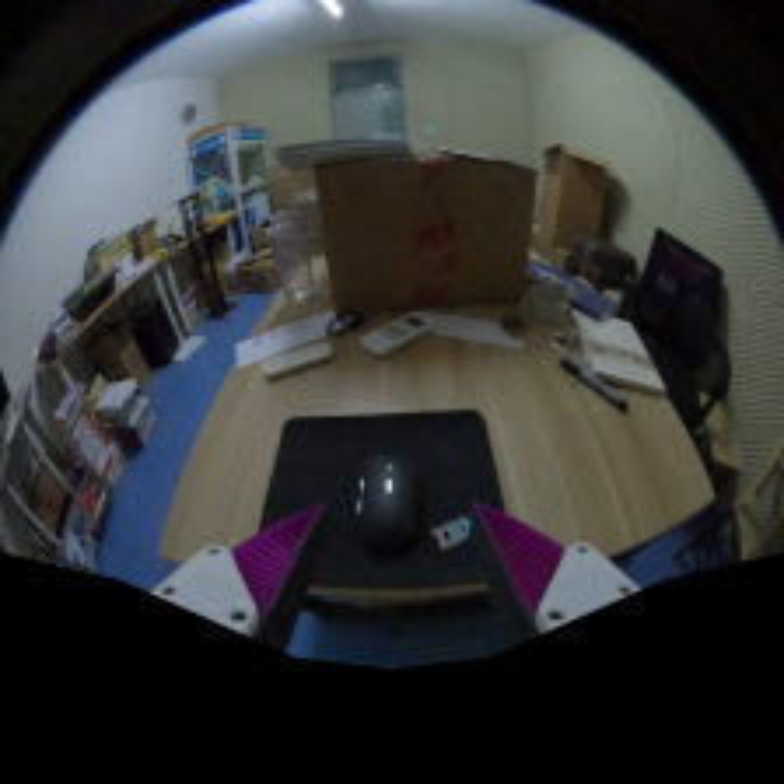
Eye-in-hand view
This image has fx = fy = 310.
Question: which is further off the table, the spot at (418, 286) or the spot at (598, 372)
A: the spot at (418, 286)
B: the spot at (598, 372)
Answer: A

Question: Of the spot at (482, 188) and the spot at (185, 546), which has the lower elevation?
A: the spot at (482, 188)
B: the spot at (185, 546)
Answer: B

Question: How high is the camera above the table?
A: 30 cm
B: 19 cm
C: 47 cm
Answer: A

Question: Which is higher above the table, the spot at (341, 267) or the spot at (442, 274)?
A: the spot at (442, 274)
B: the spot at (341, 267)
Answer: B

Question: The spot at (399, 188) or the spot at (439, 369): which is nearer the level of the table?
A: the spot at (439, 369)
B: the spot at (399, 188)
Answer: A

